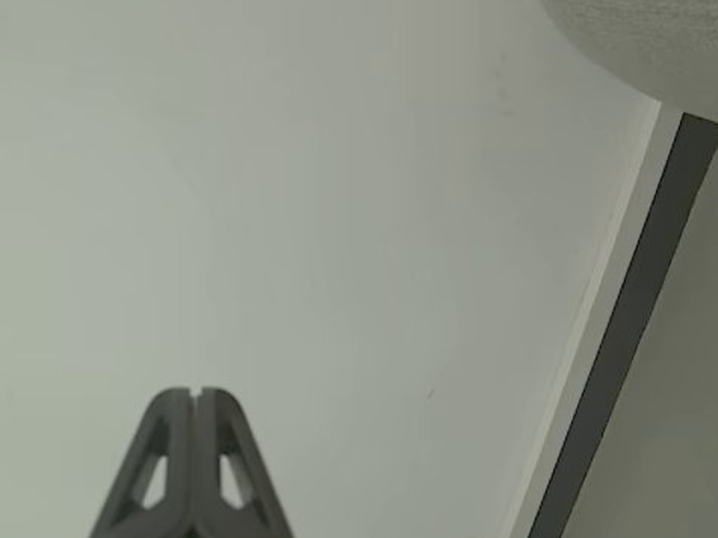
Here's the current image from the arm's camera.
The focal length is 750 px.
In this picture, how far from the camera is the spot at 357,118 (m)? Roughly 0.64m.
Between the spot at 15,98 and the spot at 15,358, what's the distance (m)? Roughly 0.23m.
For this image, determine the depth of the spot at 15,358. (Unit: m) Roughly 0.63m.
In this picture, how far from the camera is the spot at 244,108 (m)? Roughly 0.61m.
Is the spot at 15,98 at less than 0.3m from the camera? No.
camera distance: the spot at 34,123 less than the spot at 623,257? Yes.
